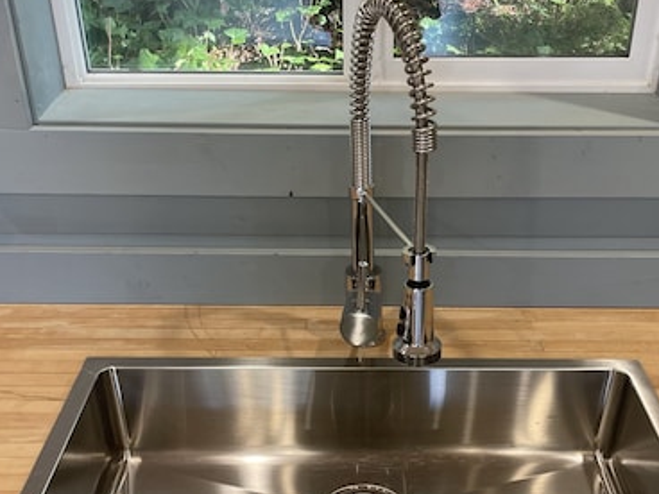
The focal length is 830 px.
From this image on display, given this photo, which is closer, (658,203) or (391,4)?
(391,4)

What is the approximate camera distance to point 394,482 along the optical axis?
41.7 inches

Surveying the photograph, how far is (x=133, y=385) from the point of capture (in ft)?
3.55

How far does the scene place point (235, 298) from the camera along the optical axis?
1222 millimetres

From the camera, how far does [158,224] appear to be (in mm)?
1204

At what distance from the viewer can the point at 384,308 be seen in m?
1.21

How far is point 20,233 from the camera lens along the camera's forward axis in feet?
4.01

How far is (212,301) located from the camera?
123 cm

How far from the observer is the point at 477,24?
4.12 feet

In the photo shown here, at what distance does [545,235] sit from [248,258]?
430 mm

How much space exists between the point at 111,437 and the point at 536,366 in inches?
22.1

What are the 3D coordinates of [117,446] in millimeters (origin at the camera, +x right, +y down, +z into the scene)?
(-280, 264, 1091)

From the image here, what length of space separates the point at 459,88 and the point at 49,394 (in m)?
0.73

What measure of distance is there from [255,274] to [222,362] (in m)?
0.17

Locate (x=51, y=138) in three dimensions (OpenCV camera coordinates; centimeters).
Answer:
(-37, -14, 114)

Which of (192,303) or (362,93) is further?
(192,303)

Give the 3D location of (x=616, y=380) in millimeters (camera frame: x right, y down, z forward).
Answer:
(371, 172, 1042)

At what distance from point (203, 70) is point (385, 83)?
0.91 ft

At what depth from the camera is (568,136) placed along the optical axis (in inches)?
44.0

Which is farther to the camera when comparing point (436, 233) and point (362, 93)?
point (436, 233)

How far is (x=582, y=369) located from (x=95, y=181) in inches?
27.6
